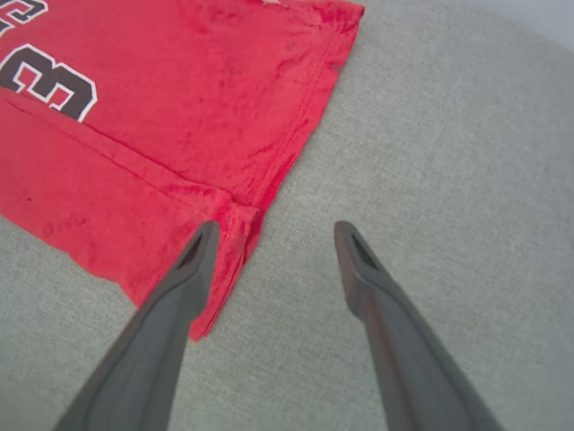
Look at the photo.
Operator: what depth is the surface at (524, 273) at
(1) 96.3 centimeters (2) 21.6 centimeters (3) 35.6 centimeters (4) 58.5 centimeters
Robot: 2
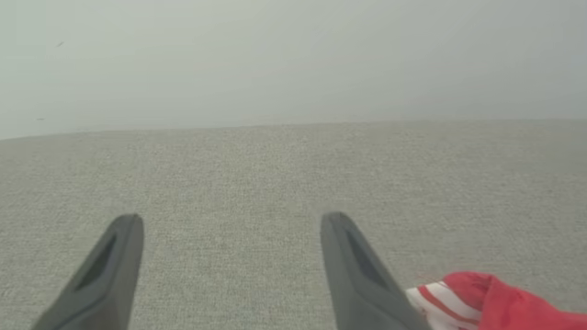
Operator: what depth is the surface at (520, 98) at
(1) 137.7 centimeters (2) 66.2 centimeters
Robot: 2
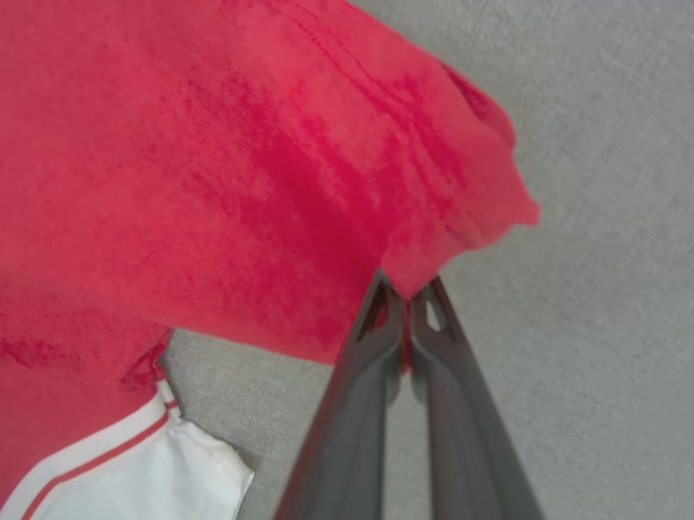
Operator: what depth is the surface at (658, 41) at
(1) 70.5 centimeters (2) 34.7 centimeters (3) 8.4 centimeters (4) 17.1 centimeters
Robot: 4
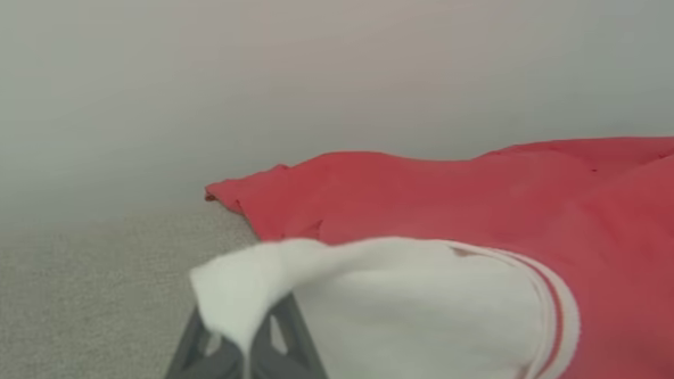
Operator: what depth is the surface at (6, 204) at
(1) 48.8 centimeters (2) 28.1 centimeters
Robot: 1
